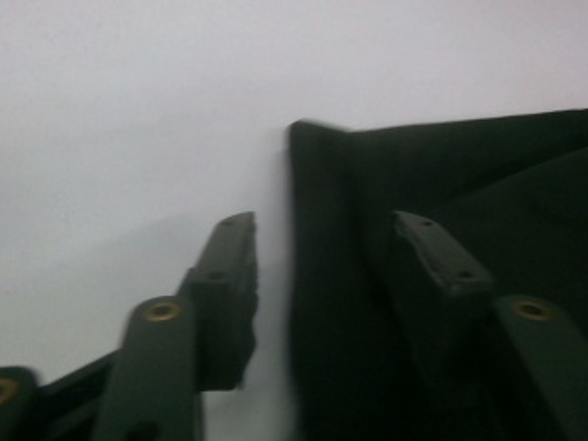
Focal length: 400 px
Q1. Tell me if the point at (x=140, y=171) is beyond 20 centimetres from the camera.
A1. no

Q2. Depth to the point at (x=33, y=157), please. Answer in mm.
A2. The depth is 128 millimetres.

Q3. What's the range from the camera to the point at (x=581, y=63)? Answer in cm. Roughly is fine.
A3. 24 centimetres.

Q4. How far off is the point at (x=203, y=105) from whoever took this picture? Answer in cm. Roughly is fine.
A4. It's roughly 16 centimetres from the lens.

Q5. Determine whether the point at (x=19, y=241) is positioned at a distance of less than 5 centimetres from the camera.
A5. no

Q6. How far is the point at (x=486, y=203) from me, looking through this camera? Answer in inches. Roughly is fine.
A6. 6 inches from the camera.

